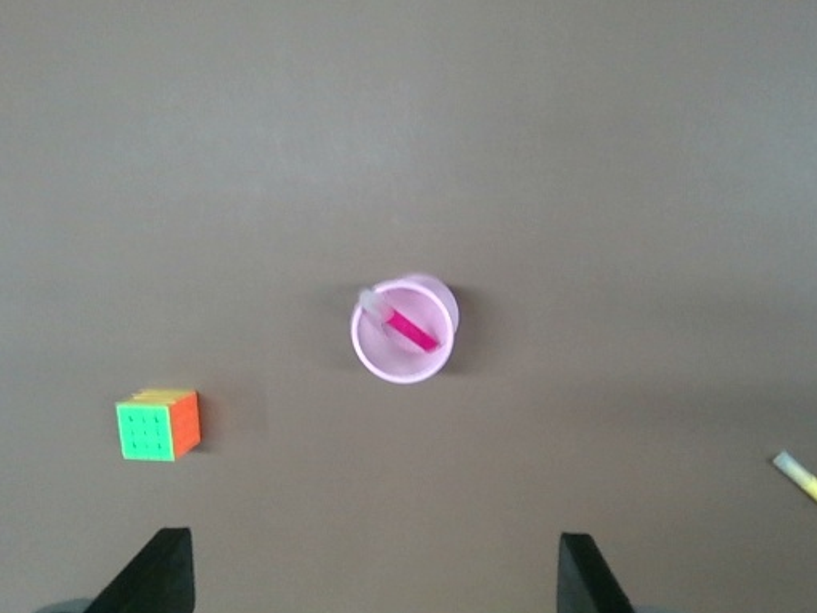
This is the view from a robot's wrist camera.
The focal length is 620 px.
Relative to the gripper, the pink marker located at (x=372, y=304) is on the left.
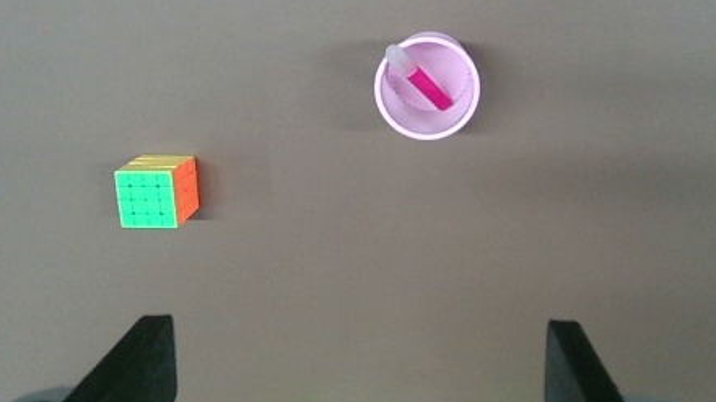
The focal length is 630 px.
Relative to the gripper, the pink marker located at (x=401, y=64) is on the right.
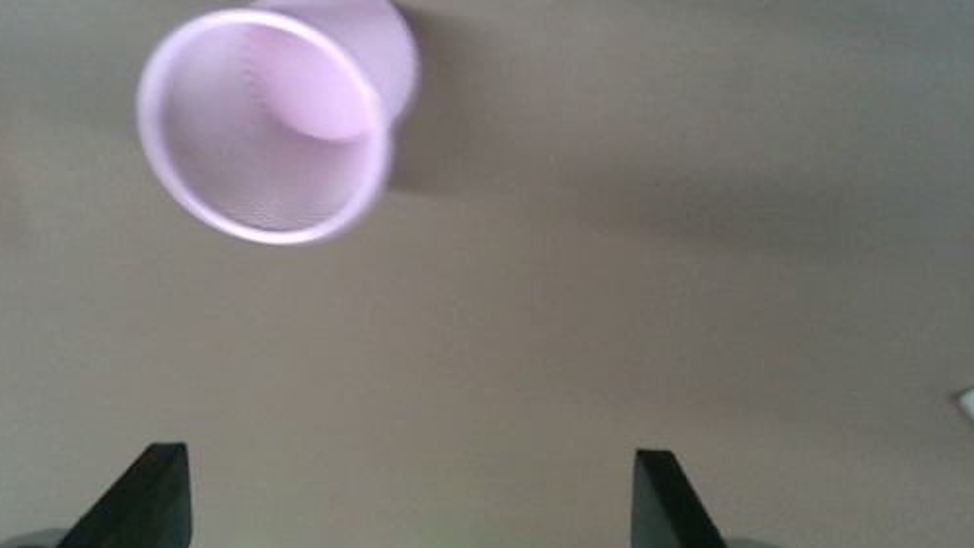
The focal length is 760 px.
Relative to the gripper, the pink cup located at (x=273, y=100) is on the left.
